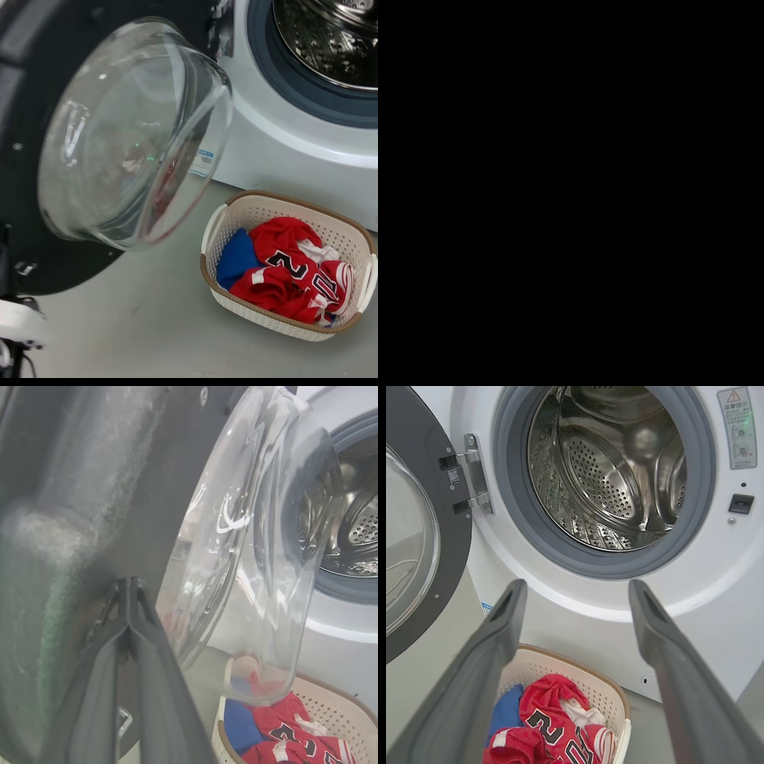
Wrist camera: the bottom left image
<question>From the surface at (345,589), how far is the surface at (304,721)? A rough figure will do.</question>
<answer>0.30 m</answer>
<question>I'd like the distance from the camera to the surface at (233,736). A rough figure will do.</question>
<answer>0.55 m</answer>
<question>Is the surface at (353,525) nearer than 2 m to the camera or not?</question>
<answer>yes</answer>
